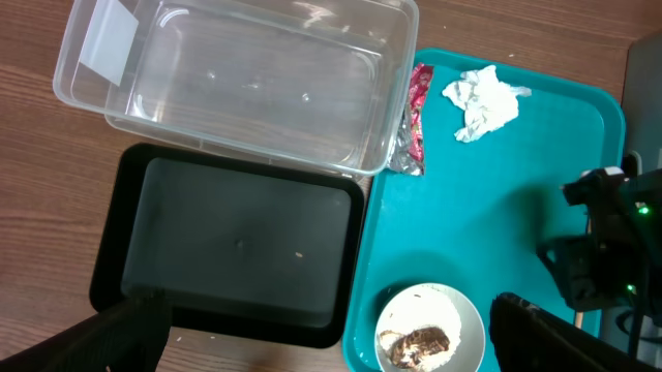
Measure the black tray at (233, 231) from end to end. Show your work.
Physical size ≈ 27.6 cm
Opposite edges: (105, 225), (353, 268)
Size in pixels = sqrt((353 - 105)^2 + (268 - 225)^2) = 252 px
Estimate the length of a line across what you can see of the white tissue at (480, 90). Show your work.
Physical size ≈ 7.8 cm
Opposite edges: (470, 71), (500, 127)
Size in pixels = sqrt((500 - 470)^2 + (127 - 71)^2) = 64 px
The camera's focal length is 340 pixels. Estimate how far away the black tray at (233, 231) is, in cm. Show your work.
Distance from the camera = focal length * physical size / size in pixels = 340 * 27.6 / 252 = 37.2 cm
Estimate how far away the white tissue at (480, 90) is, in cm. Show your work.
Distance from the camera = focal length * physical size / size in pixels = 340 * 7.8 / 64 = 41.4 cm
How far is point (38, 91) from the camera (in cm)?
39.6
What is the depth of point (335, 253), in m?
0.402
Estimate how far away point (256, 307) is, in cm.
39.1
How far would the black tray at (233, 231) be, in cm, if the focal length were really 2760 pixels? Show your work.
Distance from the camera = focal length * physical size / size in pixels = 2760 * 27.6 / 252 = 302.3 cm
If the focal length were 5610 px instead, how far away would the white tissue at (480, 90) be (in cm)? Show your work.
Distance from the camera = focal length * physical size / size in pixels = 5610 * 7.8 / 64 = 683.7 cm
